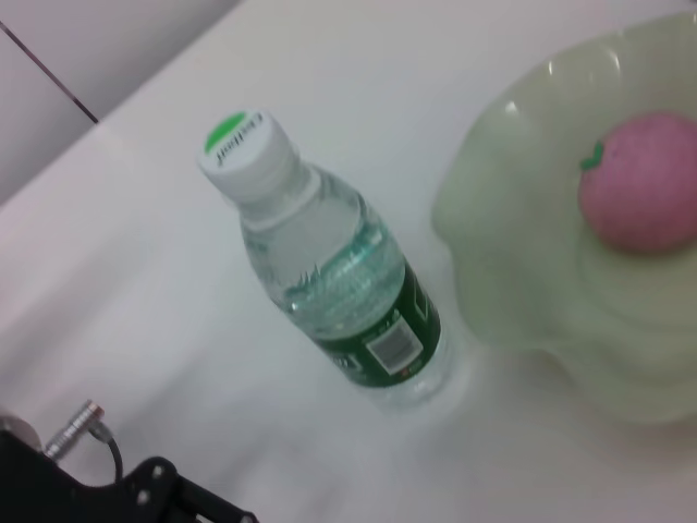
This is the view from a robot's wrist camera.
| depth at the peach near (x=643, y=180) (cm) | 30.2 |
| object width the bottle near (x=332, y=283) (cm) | 5.8 |
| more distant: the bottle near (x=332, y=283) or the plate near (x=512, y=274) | plate |
